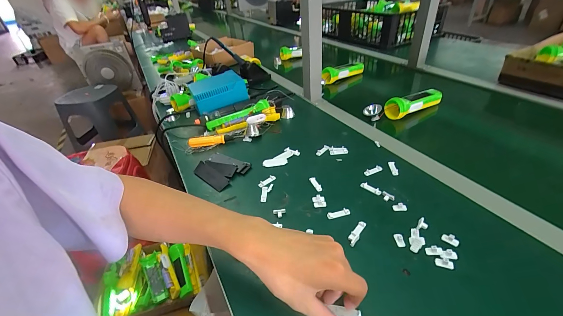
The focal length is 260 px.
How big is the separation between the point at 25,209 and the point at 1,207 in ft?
0.05

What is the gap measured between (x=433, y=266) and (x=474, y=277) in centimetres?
4.4

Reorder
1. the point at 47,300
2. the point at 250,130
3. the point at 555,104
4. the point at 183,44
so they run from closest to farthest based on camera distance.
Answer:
the point at 47,300 < the point at 250,130 < the point at 555,104 < the point at 183,44

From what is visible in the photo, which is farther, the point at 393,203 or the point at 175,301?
the point at 175,301

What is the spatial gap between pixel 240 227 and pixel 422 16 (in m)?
0.96

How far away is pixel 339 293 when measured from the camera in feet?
0.99

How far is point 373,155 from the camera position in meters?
0.54

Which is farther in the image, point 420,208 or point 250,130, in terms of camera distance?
point 250,130

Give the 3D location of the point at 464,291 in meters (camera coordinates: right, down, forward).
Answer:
(0.217, 0.159, 0.309)

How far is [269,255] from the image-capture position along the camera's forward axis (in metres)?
0.26

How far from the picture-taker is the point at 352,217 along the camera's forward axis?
41.4 centimetres

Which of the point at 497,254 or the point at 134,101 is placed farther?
the point at 134,101

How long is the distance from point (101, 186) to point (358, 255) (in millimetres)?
338

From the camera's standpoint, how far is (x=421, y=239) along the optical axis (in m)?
0.37

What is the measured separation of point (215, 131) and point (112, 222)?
405 mm

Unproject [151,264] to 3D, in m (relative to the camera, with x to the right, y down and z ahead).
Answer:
(-0.416, 0.342, 0.831)

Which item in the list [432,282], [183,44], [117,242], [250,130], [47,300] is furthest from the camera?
[183,44]

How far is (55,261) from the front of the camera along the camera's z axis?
0.22 meters

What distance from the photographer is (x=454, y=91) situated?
90.6cm

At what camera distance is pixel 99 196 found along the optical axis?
29.2cm

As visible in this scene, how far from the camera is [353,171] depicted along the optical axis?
0.51 m

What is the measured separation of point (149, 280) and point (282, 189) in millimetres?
595

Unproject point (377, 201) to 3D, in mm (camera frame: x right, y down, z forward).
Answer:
(163, 73, 439)
